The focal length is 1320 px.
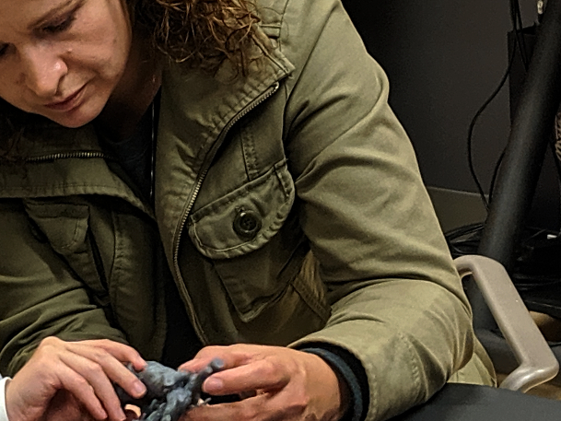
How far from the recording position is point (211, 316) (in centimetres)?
131

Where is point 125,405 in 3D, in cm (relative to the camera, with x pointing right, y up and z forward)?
(-11, -14, 97)

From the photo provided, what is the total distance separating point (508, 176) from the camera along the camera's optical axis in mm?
2478

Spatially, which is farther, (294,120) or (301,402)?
(294,120)

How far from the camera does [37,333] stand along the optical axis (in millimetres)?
1293

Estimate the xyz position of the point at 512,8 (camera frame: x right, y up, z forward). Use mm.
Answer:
(502, 437, 2917)

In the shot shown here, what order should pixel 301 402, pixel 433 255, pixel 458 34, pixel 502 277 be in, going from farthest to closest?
1. pixel 458 34
2. pixel 502 277
3. pixel 433 255
4. pixel 301 402

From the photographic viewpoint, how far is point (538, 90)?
246cm

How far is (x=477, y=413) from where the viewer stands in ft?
3.35

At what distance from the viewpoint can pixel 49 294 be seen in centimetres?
130

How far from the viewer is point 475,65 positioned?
3089 mm

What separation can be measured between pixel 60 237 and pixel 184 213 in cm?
14

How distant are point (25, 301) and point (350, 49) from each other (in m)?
0.41

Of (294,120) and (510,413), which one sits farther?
(294,120)

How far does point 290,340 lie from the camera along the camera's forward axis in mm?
1370

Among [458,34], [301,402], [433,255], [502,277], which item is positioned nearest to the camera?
[301,402]

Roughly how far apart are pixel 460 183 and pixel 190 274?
1.95 metres

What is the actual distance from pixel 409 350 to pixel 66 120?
1.21 feet

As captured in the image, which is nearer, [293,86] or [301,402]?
[301,402]

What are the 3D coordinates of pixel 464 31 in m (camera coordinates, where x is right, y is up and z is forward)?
(0.42, 0.41, 3.09)

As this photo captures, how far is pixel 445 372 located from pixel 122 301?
370mm

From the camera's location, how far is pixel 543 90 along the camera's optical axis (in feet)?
8.07

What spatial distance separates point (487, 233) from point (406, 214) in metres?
1.30
